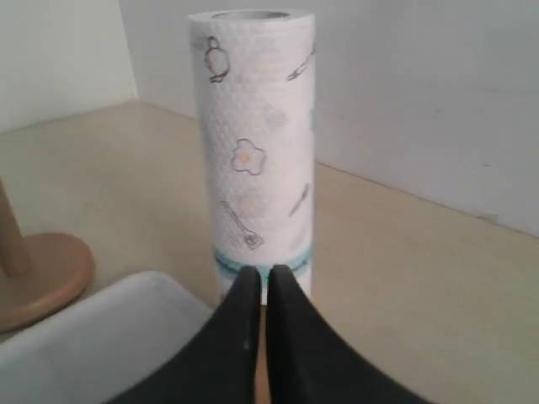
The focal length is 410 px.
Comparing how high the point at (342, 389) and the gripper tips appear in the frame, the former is lower.
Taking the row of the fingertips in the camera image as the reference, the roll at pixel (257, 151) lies above it.
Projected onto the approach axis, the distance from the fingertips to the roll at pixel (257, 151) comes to 143 millimeters.
